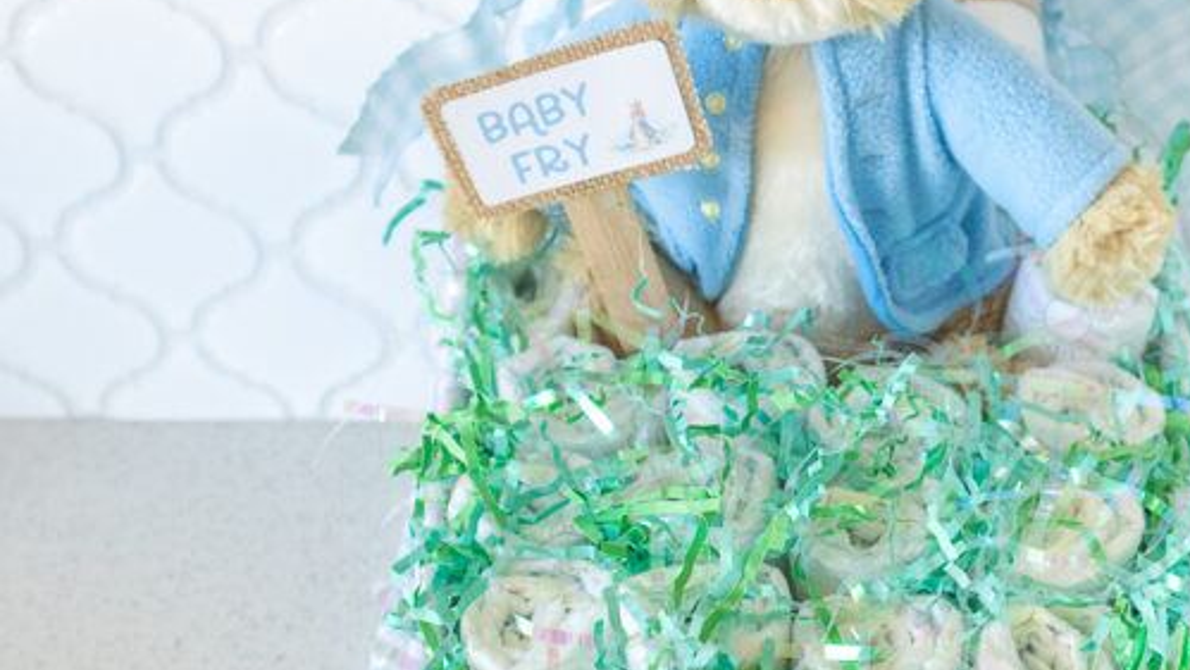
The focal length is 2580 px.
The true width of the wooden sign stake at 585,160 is 9 cm.
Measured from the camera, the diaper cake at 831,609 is 68 cm away.
